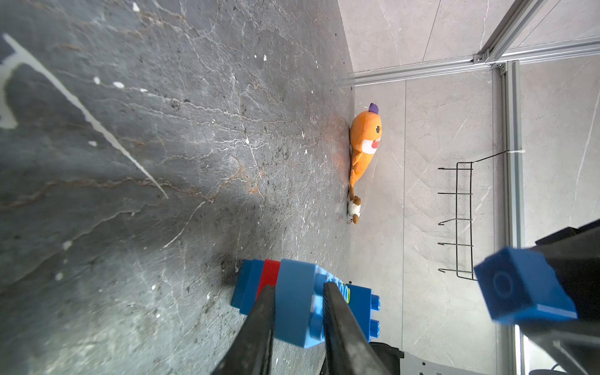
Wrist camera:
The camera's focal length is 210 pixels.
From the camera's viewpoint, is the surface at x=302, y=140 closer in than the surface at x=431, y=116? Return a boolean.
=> true
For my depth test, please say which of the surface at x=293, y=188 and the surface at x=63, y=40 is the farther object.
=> the surface at x=293, y=188
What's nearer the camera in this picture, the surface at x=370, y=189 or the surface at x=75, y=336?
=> the surface at x=75, y=336
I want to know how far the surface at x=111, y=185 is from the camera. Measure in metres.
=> 0.085 m
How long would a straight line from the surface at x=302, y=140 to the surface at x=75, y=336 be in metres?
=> 0.245 m
